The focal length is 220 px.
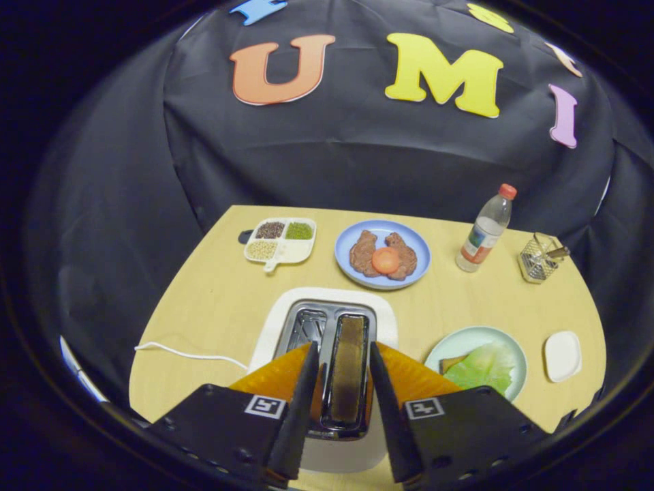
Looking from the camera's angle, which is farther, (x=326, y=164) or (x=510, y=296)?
(x=326, y=164)

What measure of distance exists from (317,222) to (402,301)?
31.2 centimetres

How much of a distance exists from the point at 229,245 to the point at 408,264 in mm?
424

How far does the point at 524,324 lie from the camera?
0.945 feet

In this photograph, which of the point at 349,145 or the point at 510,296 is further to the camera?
the point at 349,145

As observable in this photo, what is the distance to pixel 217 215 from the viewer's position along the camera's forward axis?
754mm

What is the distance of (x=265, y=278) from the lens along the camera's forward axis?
0.43 m

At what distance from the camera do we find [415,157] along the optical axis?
1.879ft

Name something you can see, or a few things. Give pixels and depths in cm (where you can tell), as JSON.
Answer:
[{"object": "toaster", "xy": [324, 321], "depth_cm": 19.7}, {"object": "plate", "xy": [454, 344], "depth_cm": 28.0}, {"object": "slotted bread slice", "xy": [348, 368]}, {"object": "leafy greens", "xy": [486, 367], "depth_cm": 21.5}]

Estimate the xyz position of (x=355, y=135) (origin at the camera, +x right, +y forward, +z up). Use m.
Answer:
(0.072, 0.555, 0.365)

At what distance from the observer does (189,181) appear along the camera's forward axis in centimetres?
64.4

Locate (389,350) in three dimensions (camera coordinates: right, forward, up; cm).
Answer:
(3.7, 11.8, -7.5)

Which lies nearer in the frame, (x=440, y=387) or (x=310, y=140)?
(x=440, y=387)

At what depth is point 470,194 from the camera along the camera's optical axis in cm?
61.2

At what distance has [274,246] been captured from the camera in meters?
0.47

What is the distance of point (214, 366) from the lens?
0.28m

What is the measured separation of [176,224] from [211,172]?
0.792ft

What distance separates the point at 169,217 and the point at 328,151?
589mm
